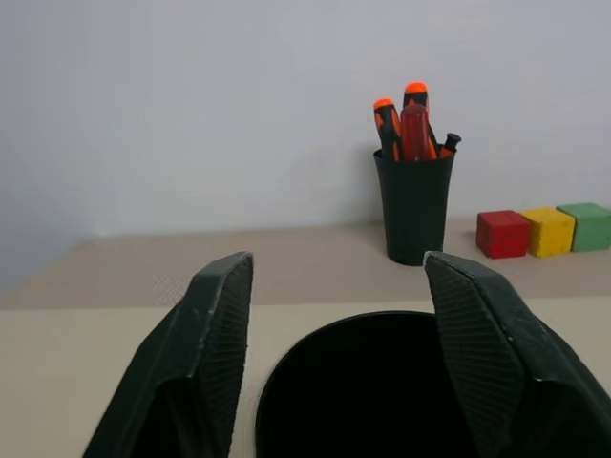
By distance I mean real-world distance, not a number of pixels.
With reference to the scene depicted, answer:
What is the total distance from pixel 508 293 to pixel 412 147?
331 millimetres

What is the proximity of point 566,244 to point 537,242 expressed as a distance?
0.109ft

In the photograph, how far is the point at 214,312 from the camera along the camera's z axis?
0.224ft

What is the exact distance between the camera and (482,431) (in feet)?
0.23

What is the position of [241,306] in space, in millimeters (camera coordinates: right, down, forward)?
(-15, 18, 90)

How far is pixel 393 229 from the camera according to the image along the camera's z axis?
41.9cm

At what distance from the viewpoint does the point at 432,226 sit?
1.341ft

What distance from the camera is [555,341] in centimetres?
6.3

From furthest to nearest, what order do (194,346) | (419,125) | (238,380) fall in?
(419,125) > (238,380) > (194,346)

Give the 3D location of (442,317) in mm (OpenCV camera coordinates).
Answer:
(34, 21, 93)

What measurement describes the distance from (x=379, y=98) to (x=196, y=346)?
465 millimetres

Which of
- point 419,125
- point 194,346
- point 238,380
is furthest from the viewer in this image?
point 419,125

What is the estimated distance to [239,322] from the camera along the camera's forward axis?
0.280ft

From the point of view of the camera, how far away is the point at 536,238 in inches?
16.04

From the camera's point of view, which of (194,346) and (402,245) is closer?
(194,346)

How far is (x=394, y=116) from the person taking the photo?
1.368 feet

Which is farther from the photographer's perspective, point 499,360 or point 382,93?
point 382,93

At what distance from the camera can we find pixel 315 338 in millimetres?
137

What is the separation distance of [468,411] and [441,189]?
34.6cm

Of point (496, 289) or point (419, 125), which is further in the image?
point (419, 125)

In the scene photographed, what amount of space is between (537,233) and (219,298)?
0.43 meters

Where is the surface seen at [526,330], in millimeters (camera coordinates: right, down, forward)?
(37, 17, 64)
